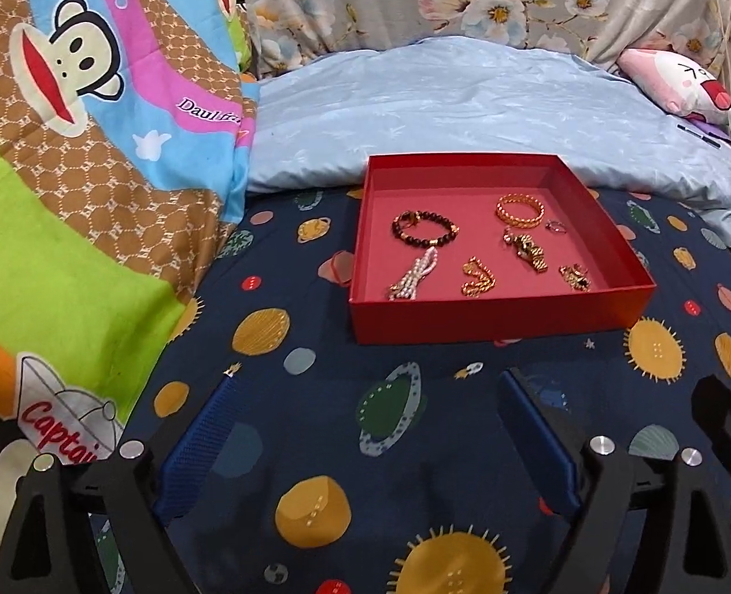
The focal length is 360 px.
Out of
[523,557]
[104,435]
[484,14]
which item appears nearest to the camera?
[523,557]

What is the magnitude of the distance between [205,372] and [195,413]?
19.7cm

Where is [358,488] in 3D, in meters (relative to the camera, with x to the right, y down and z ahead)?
(-0.004, 0.116, 0.194)

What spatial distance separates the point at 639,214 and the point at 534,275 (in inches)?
8.93

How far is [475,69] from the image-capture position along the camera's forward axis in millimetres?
778

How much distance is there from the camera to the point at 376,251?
0.35 meters

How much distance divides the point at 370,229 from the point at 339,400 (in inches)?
7.41

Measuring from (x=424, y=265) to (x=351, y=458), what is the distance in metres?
0.17

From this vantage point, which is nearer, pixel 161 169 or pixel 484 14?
pixel 161 169

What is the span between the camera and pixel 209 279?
354 mm

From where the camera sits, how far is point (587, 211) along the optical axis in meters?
0.31

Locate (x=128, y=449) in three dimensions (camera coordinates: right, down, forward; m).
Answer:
(-0.058, 0.038, 0.067)

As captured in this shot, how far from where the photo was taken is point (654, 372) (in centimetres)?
21.1

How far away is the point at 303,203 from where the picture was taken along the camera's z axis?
1.433 ft

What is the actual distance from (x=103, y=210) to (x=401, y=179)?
0.34 meters

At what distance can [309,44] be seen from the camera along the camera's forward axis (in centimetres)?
93.9

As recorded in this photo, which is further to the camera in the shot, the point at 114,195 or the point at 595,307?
the point at 114,195

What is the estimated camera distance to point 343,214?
1.317 ft

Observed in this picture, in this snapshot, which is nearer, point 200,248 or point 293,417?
point 293,417

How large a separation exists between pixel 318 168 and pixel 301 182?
3.0 centimetres

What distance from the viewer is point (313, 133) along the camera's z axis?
1.619ft

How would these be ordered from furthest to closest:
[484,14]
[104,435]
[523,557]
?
[484,14]
[104,435]
[523,557]

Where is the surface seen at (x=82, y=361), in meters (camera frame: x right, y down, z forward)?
(-0.210, 0.052, 0.201)
